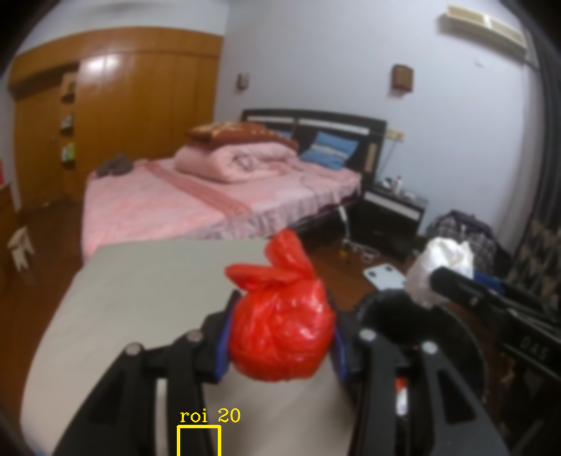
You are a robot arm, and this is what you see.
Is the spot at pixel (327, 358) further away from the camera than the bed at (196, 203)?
no
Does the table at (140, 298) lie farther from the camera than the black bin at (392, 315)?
no
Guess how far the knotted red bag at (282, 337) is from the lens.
approx. 8 cm
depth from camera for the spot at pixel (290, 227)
approx. 121 cm
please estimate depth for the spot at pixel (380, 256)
approx. 152 cm
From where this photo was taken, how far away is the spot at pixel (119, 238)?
approx. 60 cm
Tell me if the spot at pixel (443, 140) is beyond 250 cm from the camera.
no
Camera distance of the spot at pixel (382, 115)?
approx. 151 cm
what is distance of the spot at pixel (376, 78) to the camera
approx. 139 cm
